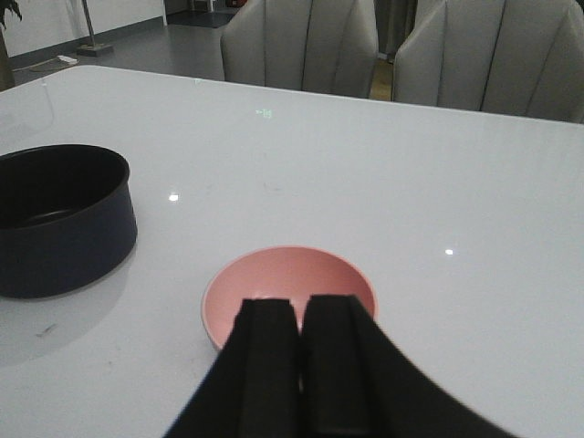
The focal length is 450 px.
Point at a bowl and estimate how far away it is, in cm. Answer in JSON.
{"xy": [293, 273], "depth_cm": 41.0}
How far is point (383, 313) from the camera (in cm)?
41.4
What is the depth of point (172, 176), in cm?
63.2
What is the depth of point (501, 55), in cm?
117.1
